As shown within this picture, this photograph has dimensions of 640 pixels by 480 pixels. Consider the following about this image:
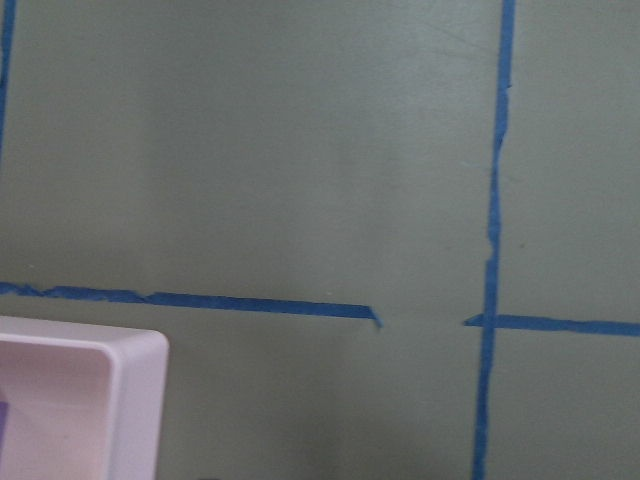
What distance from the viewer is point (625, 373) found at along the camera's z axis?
1.134ft

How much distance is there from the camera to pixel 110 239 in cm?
36.6

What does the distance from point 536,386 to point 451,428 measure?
0.071m

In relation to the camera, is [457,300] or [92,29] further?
[92,29]

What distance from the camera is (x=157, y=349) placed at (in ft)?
1.088

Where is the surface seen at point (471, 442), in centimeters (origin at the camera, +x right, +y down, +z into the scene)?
(11.3, 15.4, 34.7)

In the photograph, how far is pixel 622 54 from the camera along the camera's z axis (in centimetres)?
35.7

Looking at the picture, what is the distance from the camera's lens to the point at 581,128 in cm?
35.5

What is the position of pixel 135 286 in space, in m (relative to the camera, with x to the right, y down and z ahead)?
(-0.146, 0.038, 0.363)

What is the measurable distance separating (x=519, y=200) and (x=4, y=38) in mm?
435

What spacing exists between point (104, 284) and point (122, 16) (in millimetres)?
217

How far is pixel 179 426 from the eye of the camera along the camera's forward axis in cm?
35.6

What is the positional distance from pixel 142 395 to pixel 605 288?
34.2 centimetres

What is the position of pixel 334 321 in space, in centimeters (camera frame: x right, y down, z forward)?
(1.0, 6.4, 35.6)

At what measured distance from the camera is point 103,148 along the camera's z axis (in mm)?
370

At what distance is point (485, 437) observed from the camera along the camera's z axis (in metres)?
0.347

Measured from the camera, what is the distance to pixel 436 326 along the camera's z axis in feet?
1.157

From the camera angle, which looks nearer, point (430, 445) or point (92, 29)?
point (430, 445)

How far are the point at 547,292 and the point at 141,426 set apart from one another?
0.306m

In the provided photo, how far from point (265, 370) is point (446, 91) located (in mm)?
258
